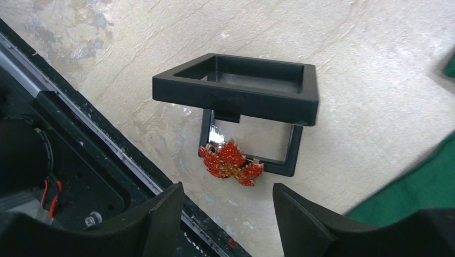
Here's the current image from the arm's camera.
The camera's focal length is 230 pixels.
What is the separation between the fingertips and the green cloth at (422, 189) (centimetres)? Round it. Tell me briefly. I'd put it at 12 centimeters.
